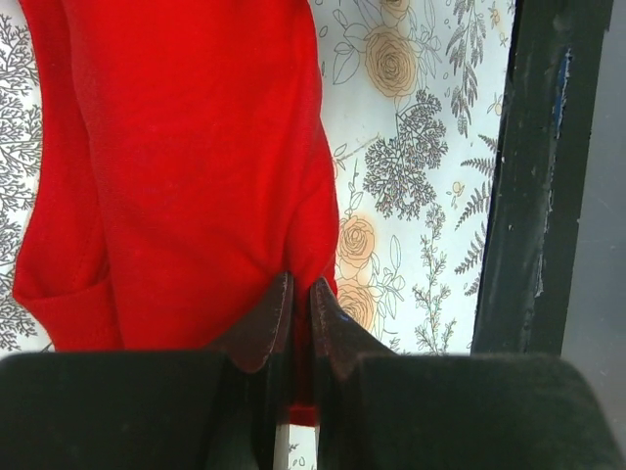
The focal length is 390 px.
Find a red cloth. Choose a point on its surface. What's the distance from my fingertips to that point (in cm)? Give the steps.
Where the fingertips would meet: at (301, 285), depth: about 14.9 cm
Red cloth: at (188, 181), depth: about 12.1 cm
Forward = object depth - fingertip depth = 12.1 - 14.9 = -2.8 cm
Right of the fingertips: about -3.5 cm
Down from the fingertips: about -3.6 cm
Straight-line distance = sqrt(forward^2 + right^2 + down^2) = sqrt((-2.8)^2 + (-3.5)^2 + (-3.6)^2) = 5.7 cm
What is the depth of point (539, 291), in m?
0.310
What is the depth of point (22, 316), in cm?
13.9
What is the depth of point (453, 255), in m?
0.256
